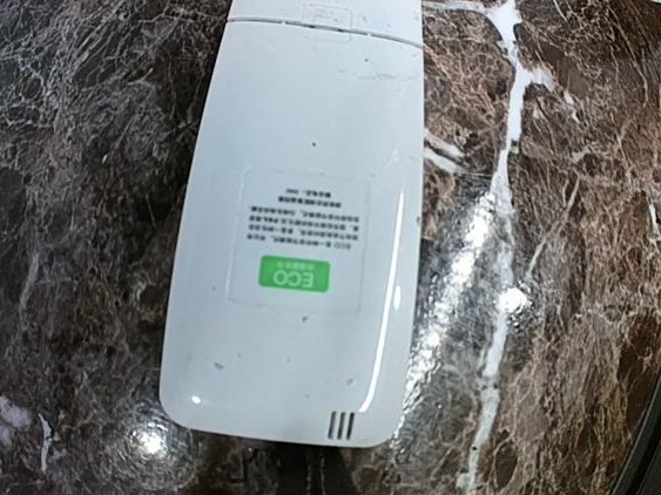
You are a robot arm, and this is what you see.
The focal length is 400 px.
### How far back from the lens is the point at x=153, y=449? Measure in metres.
0.091 metres

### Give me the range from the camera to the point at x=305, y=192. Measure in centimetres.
8.7 centimetres

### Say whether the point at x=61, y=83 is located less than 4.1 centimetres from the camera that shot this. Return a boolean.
False

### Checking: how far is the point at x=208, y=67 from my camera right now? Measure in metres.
0.108 metres

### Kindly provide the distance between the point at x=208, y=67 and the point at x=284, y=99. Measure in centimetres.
3.6 centimetres

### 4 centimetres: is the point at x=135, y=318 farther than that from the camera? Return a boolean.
True

